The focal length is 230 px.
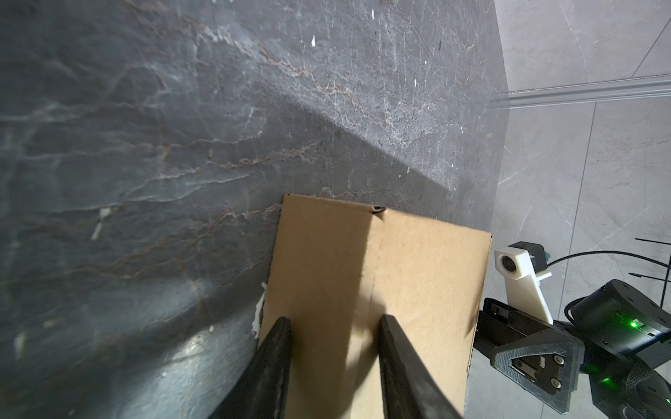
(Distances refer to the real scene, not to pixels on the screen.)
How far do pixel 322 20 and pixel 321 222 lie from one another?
8.9 cm

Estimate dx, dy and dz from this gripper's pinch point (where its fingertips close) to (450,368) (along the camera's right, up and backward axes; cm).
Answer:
(9.2, -7.5, -9.2)

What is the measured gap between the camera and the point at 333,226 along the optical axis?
0.081 metres

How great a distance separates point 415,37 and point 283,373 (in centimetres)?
21.0

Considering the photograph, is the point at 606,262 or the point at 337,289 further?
the point at 606,262

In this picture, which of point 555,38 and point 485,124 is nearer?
point 485,124

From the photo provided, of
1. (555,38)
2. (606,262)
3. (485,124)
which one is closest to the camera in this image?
(485,124)

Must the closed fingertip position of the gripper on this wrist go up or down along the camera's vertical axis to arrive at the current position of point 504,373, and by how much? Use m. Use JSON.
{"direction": "down", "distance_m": 0.109}

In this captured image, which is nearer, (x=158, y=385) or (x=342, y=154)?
(x=158, y=385)

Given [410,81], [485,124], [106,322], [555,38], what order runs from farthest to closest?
[555,38]
[485,124]
[410,81]
[106,322]

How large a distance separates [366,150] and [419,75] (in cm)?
9.0

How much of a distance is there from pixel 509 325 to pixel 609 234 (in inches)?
21.31

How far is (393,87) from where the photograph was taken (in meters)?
0.162

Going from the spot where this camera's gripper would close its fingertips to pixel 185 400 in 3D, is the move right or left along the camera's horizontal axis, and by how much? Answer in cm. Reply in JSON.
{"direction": "left", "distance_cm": 5.5}

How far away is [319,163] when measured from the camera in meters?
0.119

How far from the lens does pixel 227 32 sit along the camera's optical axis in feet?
0.260

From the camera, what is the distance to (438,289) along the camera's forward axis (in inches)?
5.37

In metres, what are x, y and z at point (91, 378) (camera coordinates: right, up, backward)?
(-0.068, -0.047, -0.066)

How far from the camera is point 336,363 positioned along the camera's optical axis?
0.238 feet

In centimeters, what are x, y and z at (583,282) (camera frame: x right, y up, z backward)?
(63.1, -19.7, -59.6)

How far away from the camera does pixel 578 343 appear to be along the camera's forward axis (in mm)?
221

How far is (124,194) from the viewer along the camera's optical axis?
0.065 meters

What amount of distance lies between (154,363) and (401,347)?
3.19 inches

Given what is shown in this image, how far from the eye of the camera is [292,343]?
3.39 inches

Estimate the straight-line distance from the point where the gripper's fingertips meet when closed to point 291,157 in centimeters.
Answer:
7.2

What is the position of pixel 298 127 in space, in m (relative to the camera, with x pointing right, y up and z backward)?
(-0.017, 0.031, -0.106)

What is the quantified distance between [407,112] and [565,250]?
73.1cm
